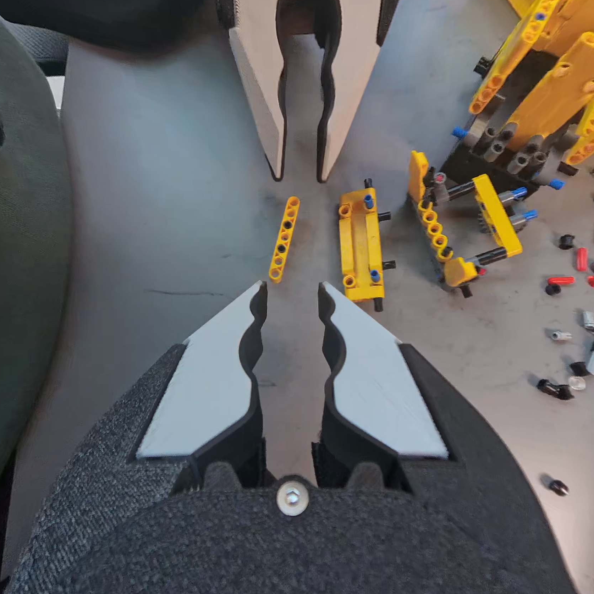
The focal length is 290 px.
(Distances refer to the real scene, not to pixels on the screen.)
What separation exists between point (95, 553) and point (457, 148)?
24.1 cm

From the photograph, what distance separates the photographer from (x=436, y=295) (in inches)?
7.43

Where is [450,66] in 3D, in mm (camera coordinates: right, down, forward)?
(123, -182, 239)

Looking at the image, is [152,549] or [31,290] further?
[31,290]

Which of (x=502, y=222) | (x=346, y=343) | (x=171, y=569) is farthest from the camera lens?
(x=502, y=222)

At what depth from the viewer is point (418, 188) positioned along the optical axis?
173mm

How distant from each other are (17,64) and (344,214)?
0.213m

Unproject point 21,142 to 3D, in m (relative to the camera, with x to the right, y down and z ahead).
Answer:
(-0.152, -0.084, 0.163)

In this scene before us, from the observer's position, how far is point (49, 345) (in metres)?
0.163

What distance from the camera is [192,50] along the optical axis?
0.229 m

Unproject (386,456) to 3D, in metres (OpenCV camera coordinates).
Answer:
(0.020, 0.035, 0.061)

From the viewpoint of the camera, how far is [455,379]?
0.175m

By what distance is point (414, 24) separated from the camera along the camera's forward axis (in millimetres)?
248

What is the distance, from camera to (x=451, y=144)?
0.220 metres

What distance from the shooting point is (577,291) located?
0.194 metres

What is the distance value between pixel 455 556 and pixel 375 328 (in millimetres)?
66

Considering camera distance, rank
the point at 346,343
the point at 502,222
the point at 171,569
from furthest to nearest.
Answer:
1. the point at 502,222
2. the point at 346,343
3. the point at 171,569

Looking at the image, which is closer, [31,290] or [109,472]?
[109,472]

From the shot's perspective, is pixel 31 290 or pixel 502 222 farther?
pixel 502 222

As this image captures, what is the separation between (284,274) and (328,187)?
0.071m

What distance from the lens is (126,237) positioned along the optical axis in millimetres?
187

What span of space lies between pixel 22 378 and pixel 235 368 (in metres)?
0.144

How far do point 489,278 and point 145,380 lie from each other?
210mm
